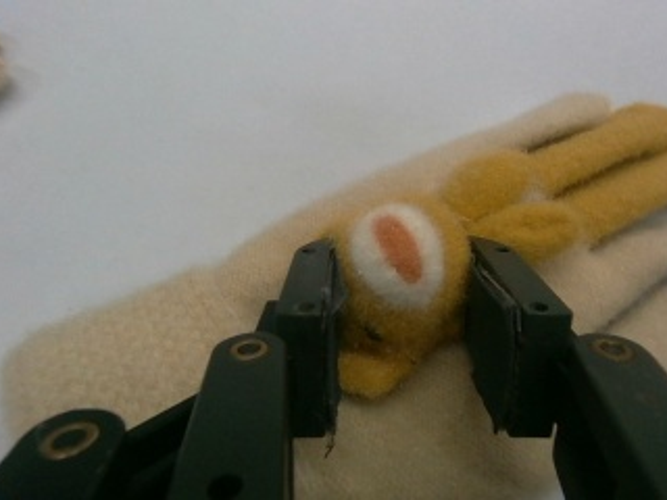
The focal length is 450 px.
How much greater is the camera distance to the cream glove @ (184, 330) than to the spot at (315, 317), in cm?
2.3 cm
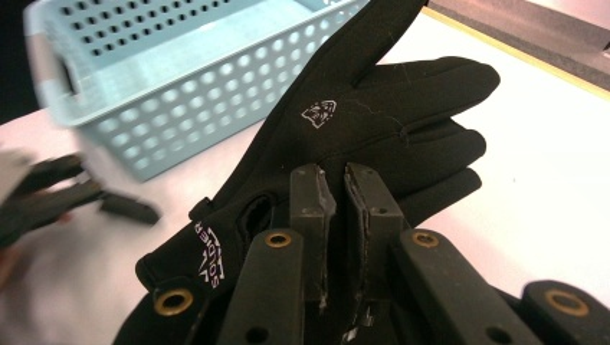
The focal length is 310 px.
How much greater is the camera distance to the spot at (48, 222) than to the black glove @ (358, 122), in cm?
9.0 cm
